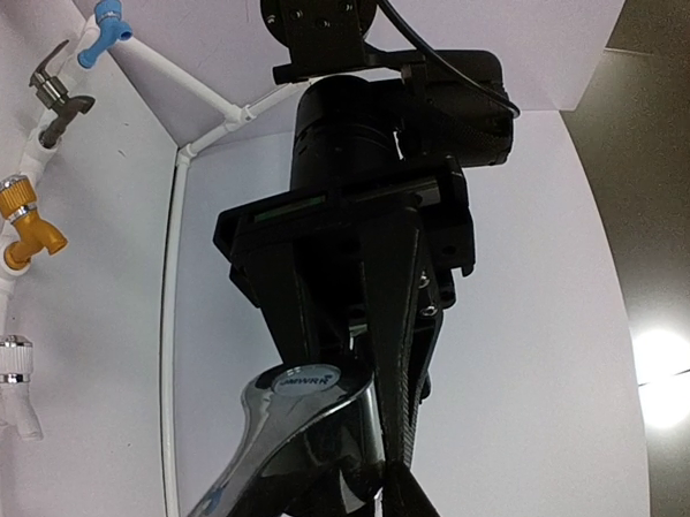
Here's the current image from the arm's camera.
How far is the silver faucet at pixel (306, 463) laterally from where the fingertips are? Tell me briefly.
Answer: Close to 0.6 cm left.
